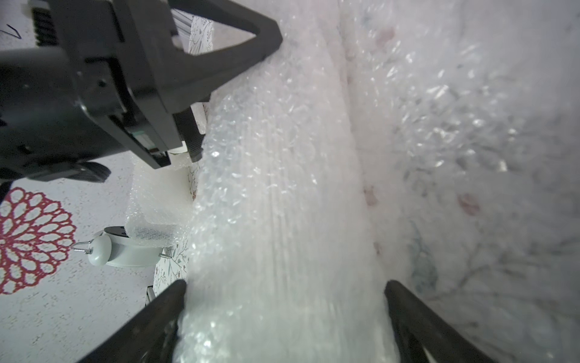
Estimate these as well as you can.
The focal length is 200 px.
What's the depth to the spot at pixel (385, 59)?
0.126 metres
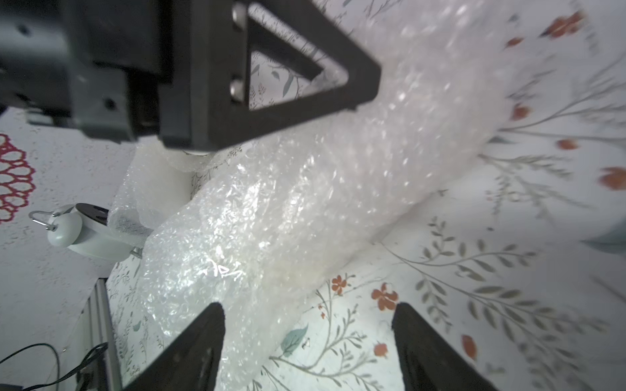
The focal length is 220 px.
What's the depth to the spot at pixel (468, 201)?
0.144 metres
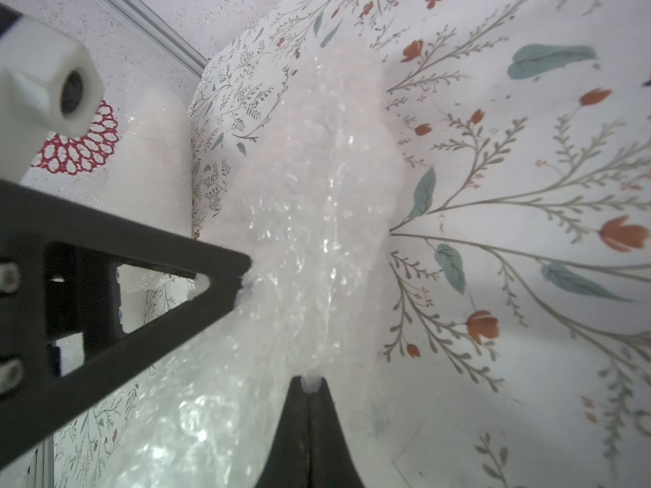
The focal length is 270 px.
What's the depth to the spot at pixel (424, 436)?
0.116 metres
